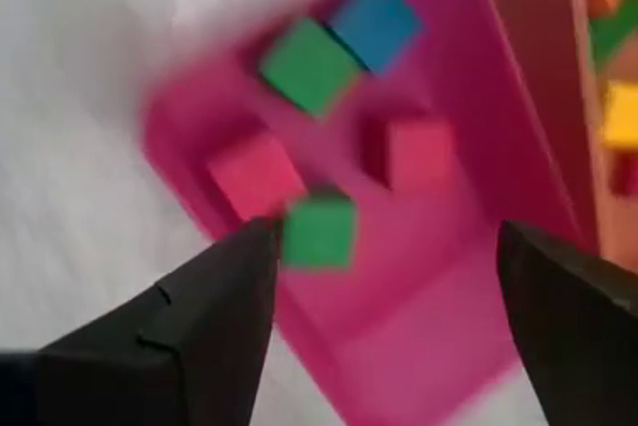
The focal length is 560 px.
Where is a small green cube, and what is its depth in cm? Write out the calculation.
Position in the image: (320, 219)
Edge pixels: (319, 196), (319, 268)
Apparent size = 268 - 196 = 72 px
True size ≈ 3.1 cm
Distance = focal length × true size / apparent size = 560 × 3.1 / 72 = 24.1 cm
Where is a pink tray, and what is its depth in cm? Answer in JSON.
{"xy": [394, 329], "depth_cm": 28.9}
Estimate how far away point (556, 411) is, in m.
0.088
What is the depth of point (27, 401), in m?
0.037
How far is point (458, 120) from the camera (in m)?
0.265
